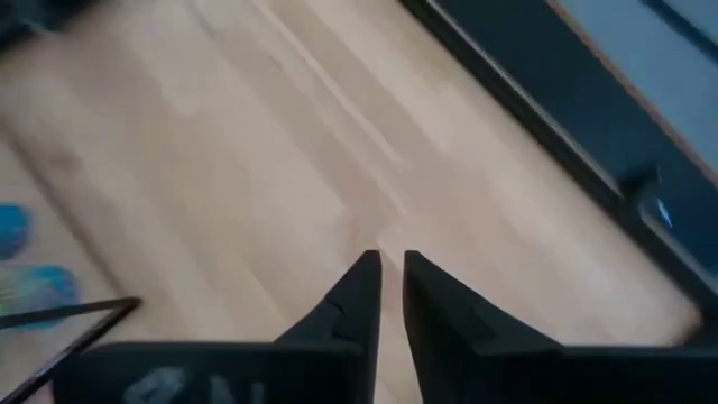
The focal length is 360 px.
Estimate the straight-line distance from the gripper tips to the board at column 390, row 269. 34.4 centimetres
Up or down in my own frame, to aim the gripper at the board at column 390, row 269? down
